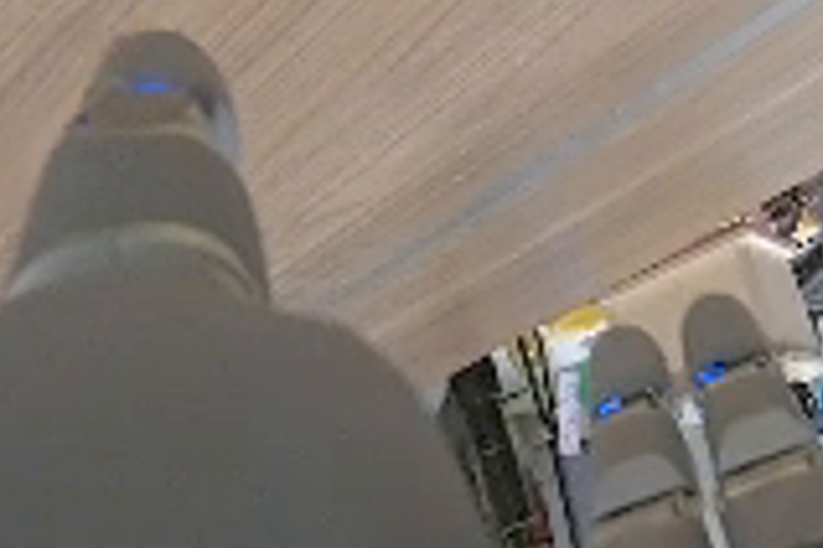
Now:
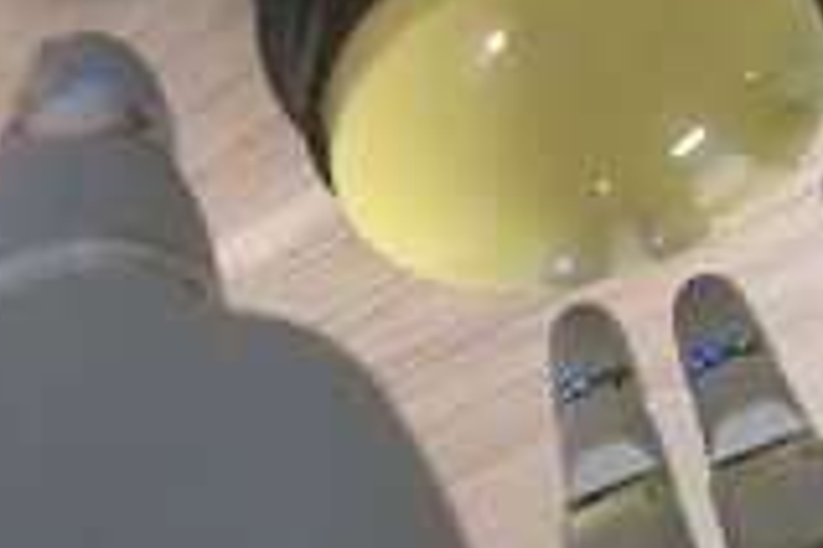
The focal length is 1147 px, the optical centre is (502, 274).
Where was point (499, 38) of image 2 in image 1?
out of view
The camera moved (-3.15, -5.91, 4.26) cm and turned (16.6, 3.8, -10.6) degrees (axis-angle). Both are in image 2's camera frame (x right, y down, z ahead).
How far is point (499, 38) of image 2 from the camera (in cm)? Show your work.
In image 1: out of view, so can't triangulate
Estimated depth ≈ 13.2 cm
